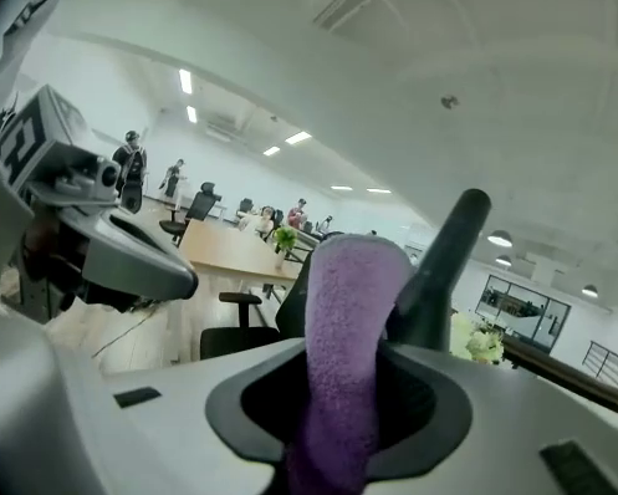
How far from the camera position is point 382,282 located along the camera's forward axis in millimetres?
87

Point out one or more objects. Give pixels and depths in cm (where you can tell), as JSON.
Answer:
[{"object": "lamp pole", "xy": [447, 256], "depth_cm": 14.0}, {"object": "cloth", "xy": [343, 355]}]

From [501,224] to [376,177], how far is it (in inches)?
140.44

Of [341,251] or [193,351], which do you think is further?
[193,351]

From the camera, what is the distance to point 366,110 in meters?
1.979

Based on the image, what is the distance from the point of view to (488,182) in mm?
2295

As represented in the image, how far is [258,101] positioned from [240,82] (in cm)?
26.8

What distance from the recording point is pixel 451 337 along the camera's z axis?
0.314 metres

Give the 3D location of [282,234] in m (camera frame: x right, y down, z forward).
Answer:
(-0.189, -0.094, 1.351)

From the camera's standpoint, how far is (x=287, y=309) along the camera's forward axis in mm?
1083

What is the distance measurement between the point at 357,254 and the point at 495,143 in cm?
331.0

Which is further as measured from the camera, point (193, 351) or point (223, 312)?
point (223, 312)

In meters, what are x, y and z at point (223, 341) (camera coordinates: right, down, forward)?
(-0.453, 0.478, 0.889)

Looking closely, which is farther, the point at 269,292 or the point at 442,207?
the point at 442,207

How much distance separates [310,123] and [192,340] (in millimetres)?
2353

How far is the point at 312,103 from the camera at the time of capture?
1.767 metres

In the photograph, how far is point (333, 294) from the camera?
8.6 cm

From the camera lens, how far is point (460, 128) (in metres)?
1.797
